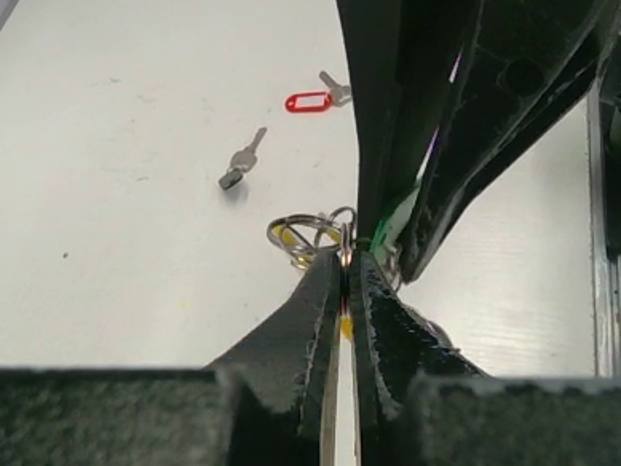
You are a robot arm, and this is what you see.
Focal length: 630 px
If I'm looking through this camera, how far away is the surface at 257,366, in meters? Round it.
0.08 meters

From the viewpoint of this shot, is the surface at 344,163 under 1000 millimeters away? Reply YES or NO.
YES

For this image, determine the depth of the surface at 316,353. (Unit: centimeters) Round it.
9 centimeters

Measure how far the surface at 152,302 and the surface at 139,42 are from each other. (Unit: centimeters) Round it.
33 centimeters

